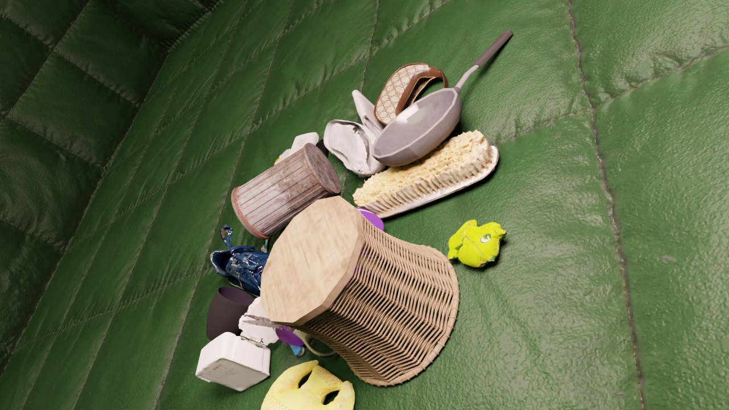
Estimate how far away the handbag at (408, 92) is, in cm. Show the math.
Edge pixels: (374, 113), (442, 71)
Real size across the view: about 15.8 cm
Apparent size = sqrt((442 - 374)^2 + (113 - 71)^2) = 80 px
Focal length: about 520 px
Depth = focal length * real size / apparent size = 520 * 15.8 / 80 = 102.7 cm
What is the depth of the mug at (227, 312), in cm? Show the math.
Edge pixels: (234, 287), (212, 340)
Real size across the view: about 11.9 cm
Apparent size = sqrt((234 - 212)^2 + (340 - 287)^2) = 57 px
Depth = focal length * real size / apparent size = 520 * 11.9 / 57 = 108.6 cm
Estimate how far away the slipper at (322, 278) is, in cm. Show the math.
Edge pixels: (335, 196), (336, 352)
Real size across the view: about 27.6 cm
Apparent size = sqrt((336 - 335)^2 + (352 - 196)^2) = 156 px
Depth = focal length * real size / apparent size = 520 * 27.6 / 156 = 92.0 cm
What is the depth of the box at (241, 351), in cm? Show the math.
Edge pixels: (197, 377), (266, 313)
Real size across the view: about 16.8 cm
Apparent size = sqrt((266 - 197)^2 + (377 - 313)^2) = 94 px
Depth = focal length * real size / apparent size = 520 * 16.8 / 94 = 92.9 cm
